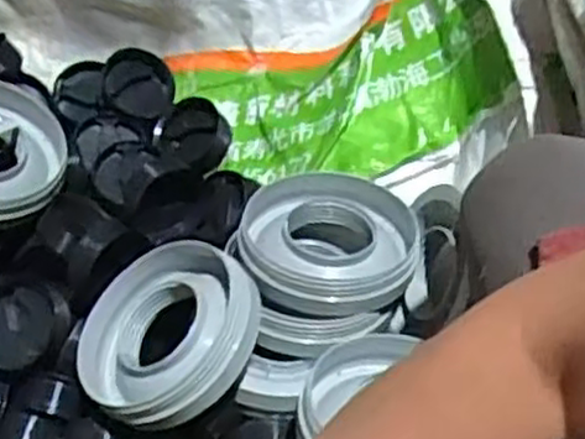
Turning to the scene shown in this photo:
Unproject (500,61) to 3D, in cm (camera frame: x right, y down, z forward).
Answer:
(16.6, -12.6, 71.1)

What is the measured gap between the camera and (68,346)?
0.686m

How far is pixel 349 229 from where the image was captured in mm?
713

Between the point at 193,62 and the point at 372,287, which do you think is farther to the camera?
the point at 193,62

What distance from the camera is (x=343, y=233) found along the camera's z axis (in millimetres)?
712

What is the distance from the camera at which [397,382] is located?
369 mm

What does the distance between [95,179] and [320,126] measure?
20.5cm

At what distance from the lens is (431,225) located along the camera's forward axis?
686mm

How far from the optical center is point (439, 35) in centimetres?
77.0

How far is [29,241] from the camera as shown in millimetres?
744

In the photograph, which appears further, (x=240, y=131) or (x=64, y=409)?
(x=240, y=131)

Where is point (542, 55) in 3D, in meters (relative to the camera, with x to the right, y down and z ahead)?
(0.187, -0.123, 0.663)

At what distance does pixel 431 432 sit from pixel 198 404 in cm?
29.2

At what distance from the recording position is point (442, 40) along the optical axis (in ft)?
2.512

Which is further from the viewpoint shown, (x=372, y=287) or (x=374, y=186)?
(x=374, y=186)

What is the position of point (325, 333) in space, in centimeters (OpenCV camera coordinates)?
(2.4, 8.1, 63.4)

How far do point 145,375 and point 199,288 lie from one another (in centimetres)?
7.1

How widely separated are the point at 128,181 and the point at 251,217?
132mm

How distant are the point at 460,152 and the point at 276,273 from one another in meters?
0.207

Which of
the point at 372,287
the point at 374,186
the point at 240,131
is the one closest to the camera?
the point at 372,287

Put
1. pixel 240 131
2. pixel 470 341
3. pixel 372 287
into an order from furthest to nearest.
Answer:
1. pixel 240 131
2. pixel 372 287
3. pixel 470 341

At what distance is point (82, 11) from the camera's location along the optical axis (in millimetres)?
883

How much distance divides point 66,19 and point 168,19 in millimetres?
103
